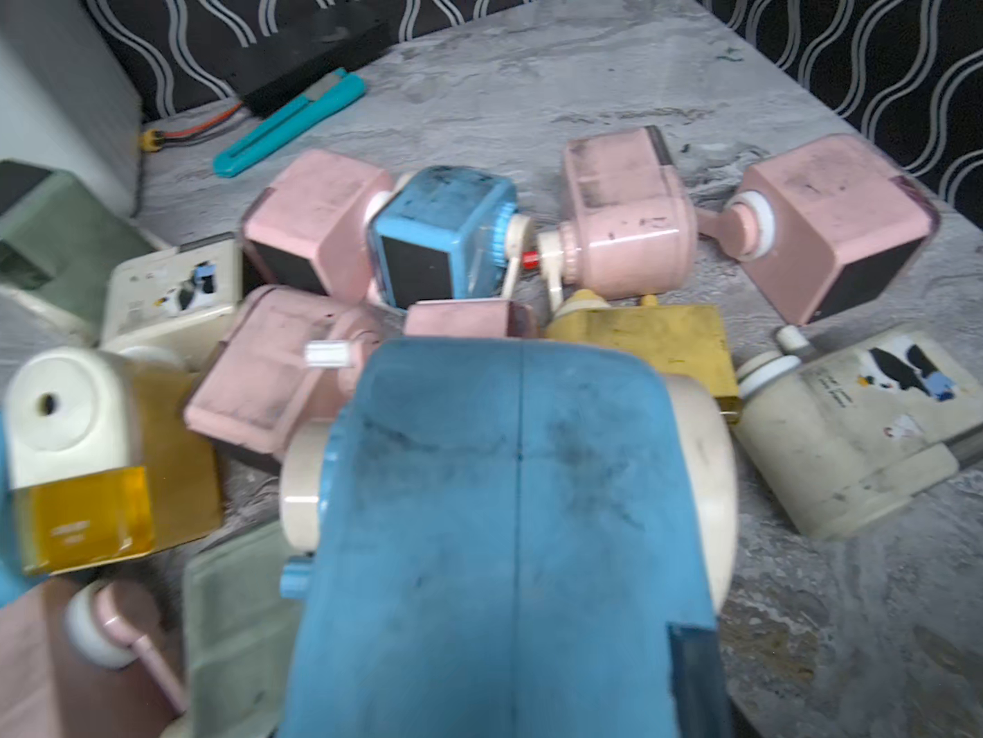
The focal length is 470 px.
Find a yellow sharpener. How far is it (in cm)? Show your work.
Pixel: (669, 336)
Endpoints: (573, 295), (733, 369)
Size in pixels = √((733 - 573)² + (369 - 295)²) = 176 px
Physical size ≈ 8.6 cm
Depth = focal length · physical size / size in pixels = 470 · 8.6 / 176 = 23.0 cm
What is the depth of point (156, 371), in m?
0.22
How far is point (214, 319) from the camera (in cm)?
24.6
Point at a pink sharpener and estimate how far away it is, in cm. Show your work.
Pixel: (826, 223)
Endpoints: (762, 161), (884, 287)
Size in pixels = √((884 - 762)² + (287 - 161)²) = 175 px
Physical size ≈ 8.9 cm
Depth = focal length · physical size / size in pixels = 470 · 8.9 / 175 = 23.9 cm
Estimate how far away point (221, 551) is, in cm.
17.7
